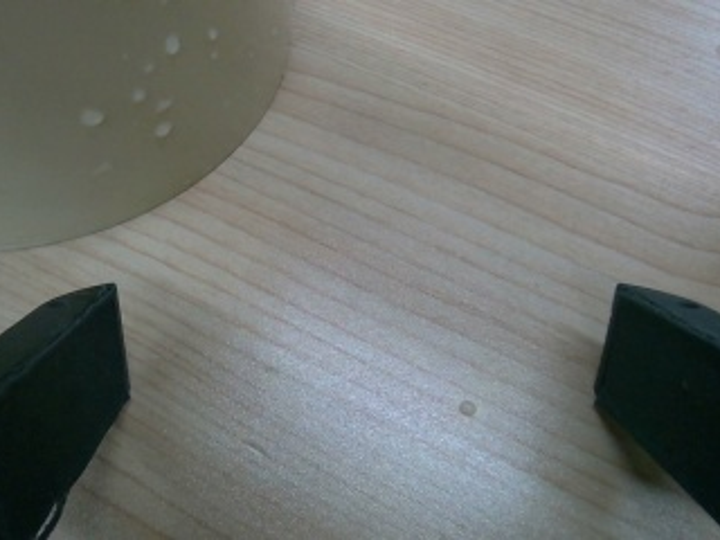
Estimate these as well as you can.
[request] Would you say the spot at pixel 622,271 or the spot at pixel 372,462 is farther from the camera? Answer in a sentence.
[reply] Between the spot at pixel 372,462 and the spot at pixel 622,271, the one that lies farther from the camera is the spot at pixel 622,271.
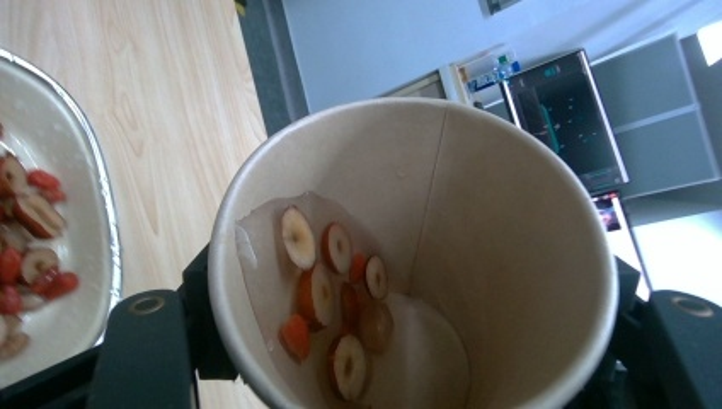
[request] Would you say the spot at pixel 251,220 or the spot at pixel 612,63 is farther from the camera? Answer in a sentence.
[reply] Between the spot at pixel 612,63 and the spot at pixel 251,220, the one that lies farther from the camera is the spot at pixel 612,63.
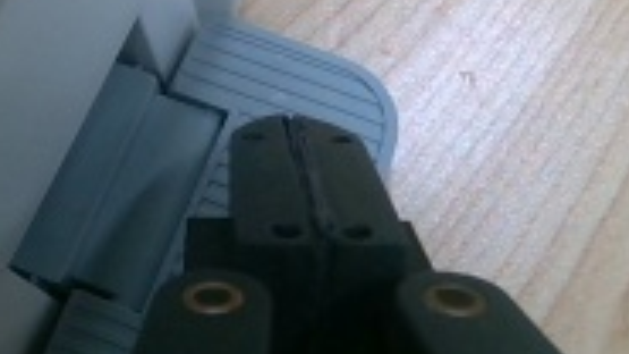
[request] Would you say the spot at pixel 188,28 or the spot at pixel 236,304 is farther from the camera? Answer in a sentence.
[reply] Between the spot at pixel 236,304 and the spot at pixel 188,28, the one that lies farther from the camera is the spot at pixel 188,28.
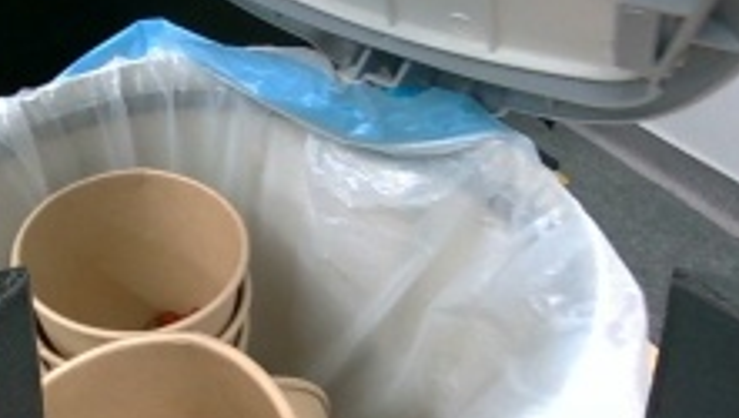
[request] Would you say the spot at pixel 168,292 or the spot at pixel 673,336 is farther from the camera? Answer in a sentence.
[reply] Between the spot at pixel 673,336 and the spot at pixel 168,292, the one that lies farther from the camera is the spot at pixel 168,292.
